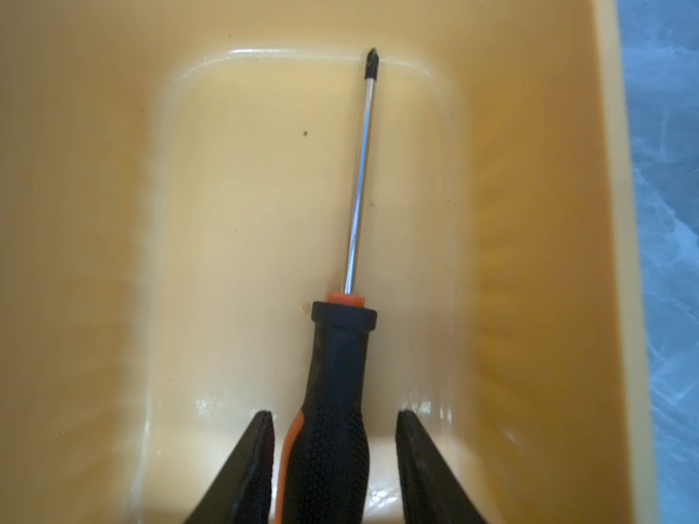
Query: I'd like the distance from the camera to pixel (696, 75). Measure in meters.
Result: 0.15 m
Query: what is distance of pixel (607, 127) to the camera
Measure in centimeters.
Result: 7 cm
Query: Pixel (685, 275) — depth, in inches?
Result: 5 in
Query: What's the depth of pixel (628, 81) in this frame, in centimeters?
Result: 14 cm
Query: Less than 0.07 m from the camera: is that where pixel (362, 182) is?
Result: No
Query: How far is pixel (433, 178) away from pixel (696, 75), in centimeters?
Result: 14 cm
